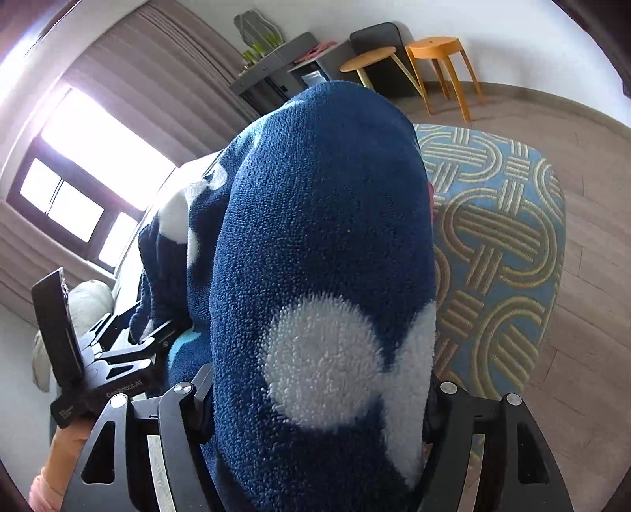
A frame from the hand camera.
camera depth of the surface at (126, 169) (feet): 5
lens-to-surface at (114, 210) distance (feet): 6
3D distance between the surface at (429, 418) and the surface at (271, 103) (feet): 10
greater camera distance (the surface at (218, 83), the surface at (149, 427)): surface at (218, 83)
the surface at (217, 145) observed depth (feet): 7
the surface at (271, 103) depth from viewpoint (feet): 7
